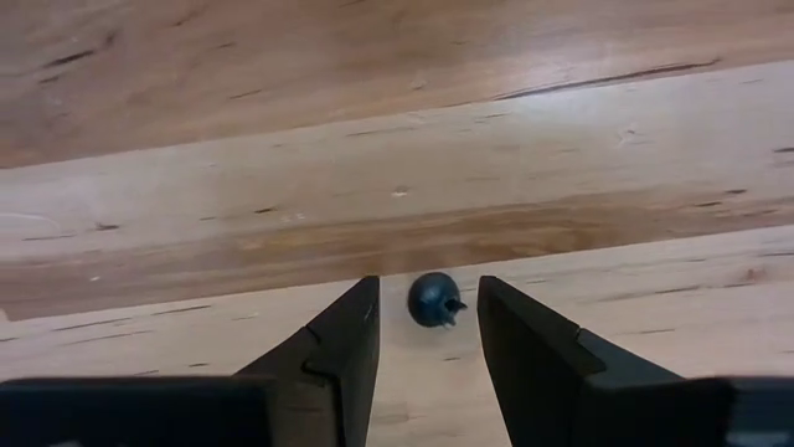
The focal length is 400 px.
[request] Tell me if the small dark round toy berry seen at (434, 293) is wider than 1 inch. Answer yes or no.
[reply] No
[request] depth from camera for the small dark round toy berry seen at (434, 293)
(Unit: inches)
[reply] 4.5 inches
